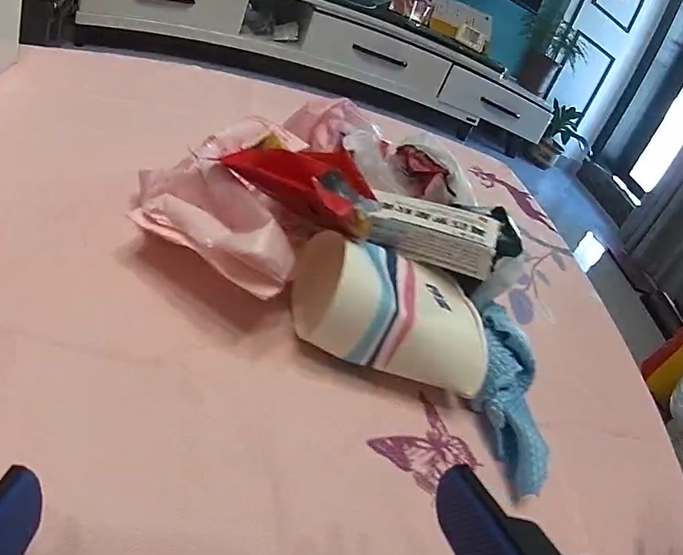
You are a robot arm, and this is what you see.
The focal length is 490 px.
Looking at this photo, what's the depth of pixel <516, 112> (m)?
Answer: ~2.067m
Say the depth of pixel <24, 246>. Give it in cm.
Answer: ~20.1cm
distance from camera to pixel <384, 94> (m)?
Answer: ~1.902m
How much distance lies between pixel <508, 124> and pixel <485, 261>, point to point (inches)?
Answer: ~83.4in
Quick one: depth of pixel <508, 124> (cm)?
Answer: ~210.1cm
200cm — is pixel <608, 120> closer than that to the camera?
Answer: no
